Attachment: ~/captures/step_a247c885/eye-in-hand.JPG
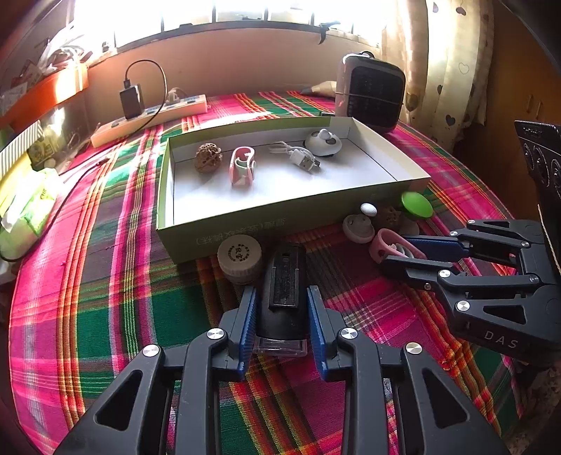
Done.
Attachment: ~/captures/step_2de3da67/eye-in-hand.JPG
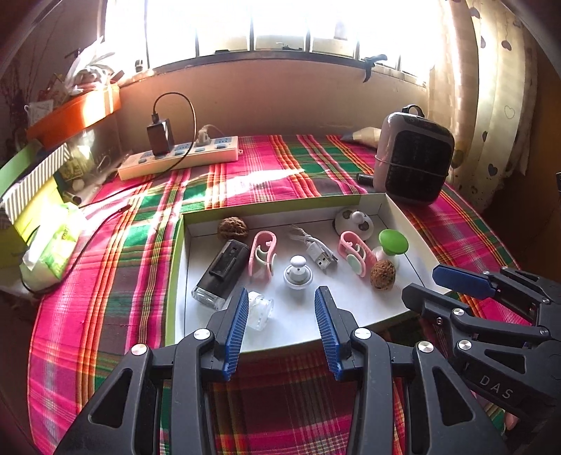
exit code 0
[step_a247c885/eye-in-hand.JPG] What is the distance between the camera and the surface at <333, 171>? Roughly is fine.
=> 22 cm
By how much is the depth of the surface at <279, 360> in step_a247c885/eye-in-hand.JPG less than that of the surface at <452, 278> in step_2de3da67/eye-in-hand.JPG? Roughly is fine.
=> 2 cm
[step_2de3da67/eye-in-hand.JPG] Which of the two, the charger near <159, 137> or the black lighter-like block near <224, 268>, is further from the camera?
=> the charger
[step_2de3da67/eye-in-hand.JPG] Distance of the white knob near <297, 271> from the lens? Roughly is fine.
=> 18 cm
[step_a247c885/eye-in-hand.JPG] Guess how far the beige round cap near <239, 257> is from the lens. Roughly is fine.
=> 12 cm
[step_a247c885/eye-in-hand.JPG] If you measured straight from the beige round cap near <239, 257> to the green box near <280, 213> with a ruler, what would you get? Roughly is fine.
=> 4 cm
